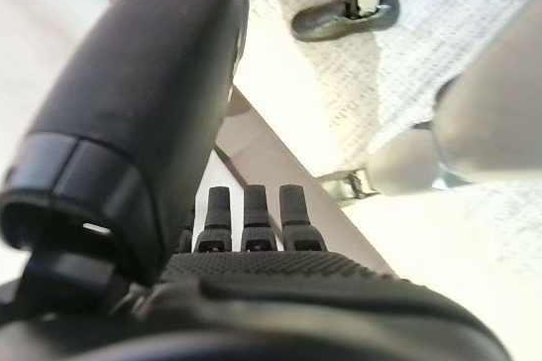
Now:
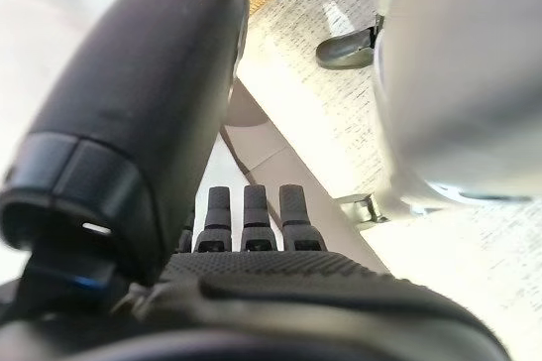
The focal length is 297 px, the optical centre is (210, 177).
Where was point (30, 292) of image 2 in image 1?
on the gripper
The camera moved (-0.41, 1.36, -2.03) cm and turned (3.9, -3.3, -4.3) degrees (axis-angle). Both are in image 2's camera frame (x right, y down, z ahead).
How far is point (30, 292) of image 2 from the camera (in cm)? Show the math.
Same point in image 1: it moves with the camera, so can't triangulate
Depth by eye ≈ 5.3 cm
